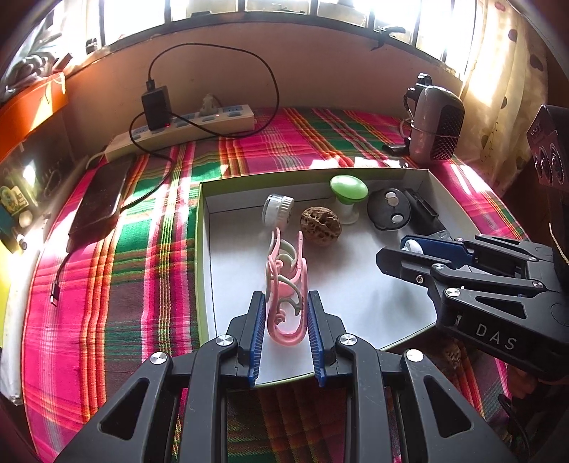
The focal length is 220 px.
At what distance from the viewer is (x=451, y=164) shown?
315mm

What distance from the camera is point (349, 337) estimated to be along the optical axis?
0.08 metres

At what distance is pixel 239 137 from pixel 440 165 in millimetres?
341

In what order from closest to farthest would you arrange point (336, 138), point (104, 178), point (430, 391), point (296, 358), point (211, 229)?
point (430, 391), point (296, 358), point (211, 229), point (104, 178), point (336, 138)

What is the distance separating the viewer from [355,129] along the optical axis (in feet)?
1.14

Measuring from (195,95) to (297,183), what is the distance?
0.33 m

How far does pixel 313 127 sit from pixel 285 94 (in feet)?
0.42

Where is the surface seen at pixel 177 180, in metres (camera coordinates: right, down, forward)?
(-0.121, -0.070, 0.220)

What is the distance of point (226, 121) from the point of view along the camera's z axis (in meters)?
0.28

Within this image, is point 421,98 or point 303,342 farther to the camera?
point 421,98

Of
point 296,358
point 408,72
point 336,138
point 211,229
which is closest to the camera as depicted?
point 296,358

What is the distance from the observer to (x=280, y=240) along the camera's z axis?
14.6cm

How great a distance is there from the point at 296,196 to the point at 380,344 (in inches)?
5.44

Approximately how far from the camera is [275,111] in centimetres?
36.7

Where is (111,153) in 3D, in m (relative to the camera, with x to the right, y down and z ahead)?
(-0.271, -0.139, 0.243)

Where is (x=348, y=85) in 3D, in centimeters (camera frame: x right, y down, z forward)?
(14.1, -34.7, 38.1)

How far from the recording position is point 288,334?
0.11 metres

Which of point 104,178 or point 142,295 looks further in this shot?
point 104,178

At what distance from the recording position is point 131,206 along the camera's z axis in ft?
0.63

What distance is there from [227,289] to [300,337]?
6.2 centimetres

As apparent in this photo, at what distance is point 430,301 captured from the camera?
14.2 centimetres

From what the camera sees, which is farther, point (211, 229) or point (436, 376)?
point (211, 229)

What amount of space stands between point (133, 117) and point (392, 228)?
18.60 inches
